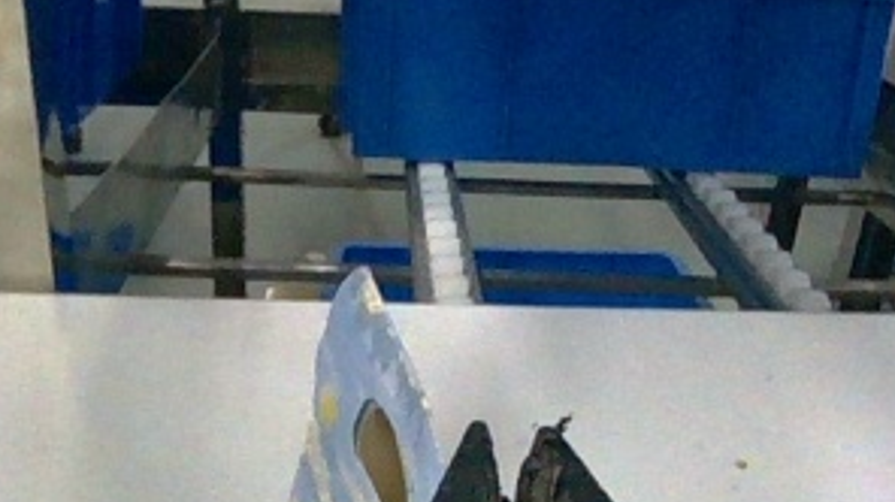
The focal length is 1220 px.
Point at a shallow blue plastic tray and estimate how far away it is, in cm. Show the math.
Position in the image: (724, 55)
Opposite edges: (342, 39), (880, 61)
Apparent size = √((880 − 342)² + (61 − 39)²) = 538 px
Real size ≈ 43.8 cm
Distance from the camera = focal length × real size ÷ apparent size = 1220 × 43.8 ÷ 538 = 99.3 cm
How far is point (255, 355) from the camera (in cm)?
57.0
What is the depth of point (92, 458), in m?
0.507
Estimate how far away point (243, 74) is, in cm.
127.2
